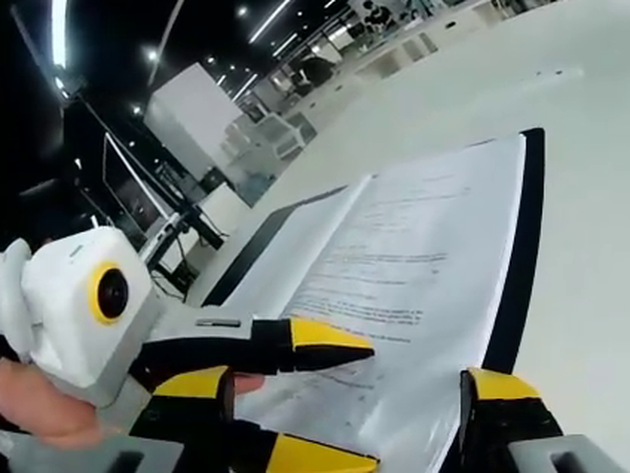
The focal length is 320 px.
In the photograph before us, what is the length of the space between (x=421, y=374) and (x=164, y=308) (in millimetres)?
148

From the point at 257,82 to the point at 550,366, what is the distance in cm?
542.1

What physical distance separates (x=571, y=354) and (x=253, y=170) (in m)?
4.217

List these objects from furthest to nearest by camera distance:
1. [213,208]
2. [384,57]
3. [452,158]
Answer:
[384,57]
[213,208]
[452,158]

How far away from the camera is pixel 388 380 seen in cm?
14.8

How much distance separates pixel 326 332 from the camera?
6.81 inches

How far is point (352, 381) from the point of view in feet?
0.537

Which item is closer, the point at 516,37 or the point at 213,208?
the point at 516,37

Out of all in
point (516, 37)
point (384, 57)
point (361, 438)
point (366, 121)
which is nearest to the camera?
point (361, 438)

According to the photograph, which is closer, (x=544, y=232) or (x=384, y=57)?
(x=544, y=232)

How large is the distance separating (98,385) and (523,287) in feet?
0.687

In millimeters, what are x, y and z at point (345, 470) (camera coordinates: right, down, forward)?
(11, 101, 107)

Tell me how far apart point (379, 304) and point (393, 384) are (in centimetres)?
6.4

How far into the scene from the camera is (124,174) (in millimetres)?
625

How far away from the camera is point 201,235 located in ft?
2.696

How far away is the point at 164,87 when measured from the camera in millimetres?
4034

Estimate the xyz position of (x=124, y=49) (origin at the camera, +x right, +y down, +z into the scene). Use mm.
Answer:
(-2420, -2289, 2853)

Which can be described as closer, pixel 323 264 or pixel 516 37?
pixel 323 264

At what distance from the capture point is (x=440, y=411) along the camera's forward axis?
11.5 cm

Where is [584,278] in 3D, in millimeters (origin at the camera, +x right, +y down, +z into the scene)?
(131, 21, 111)

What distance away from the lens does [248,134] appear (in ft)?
12.145

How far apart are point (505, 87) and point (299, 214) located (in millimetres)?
350

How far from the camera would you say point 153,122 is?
431.9 centimetres
